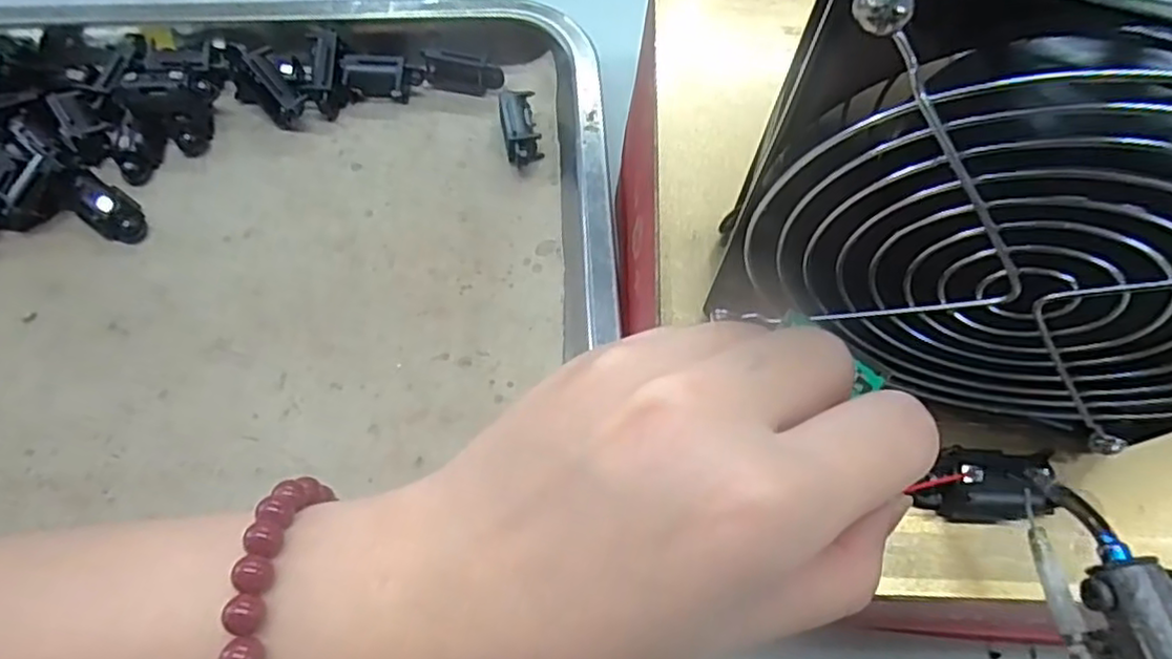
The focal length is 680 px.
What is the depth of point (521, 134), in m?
0.287
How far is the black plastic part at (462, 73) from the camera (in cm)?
30.7
